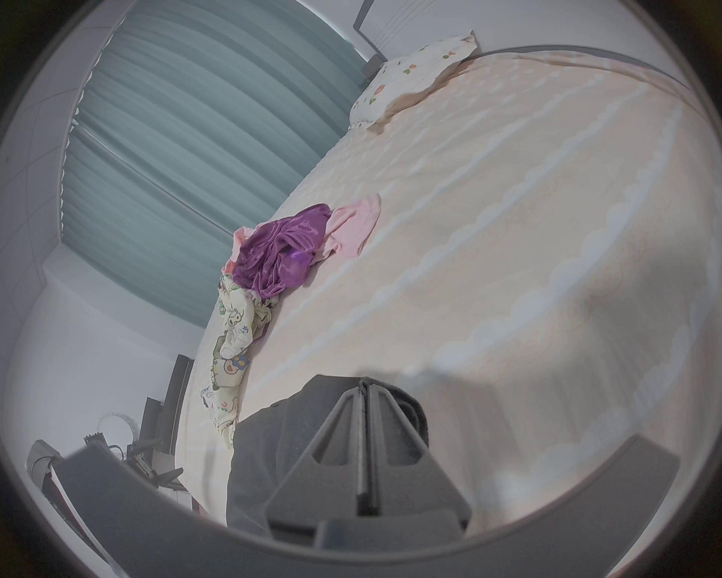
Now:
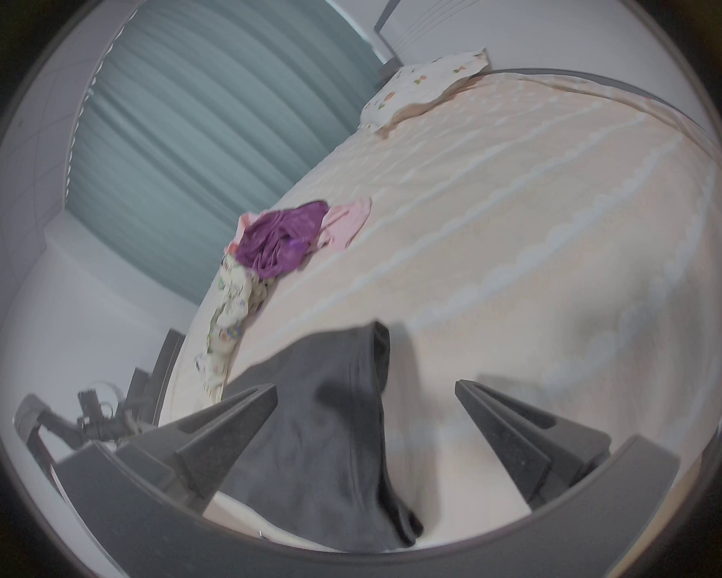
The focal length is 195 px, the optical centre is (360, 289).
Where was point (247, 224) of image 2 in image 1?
[243, 239]
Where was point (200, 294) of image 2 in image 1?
[205, 318]
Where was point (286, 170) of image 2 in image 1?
[279, 182]
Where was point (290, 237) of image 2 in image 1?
[292, 248]
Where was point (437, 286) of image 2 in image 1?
[492, 294]
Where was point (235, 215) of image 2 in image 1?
[231, 232]
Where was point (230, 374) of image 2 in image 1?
[241, 412]
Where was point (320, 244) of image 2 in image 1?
[327, 253]
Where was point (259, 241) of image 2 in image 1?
[257, 256]
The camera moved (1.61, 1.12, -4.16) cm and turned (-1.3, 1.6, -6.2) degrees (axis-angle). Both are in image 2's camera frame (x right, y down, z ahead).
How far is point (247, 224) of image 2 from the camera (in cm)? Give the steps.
Match in image 1: (243, 239)
Lens distortion: too large to triangulate
Estimated depth ≈ 42.3 cm
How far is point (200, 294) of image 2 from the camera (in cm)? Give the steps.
Match in image 1: (205, 318)
Lens distortion: too large to triangulate
Estimated depth ≈ 211.5 cm
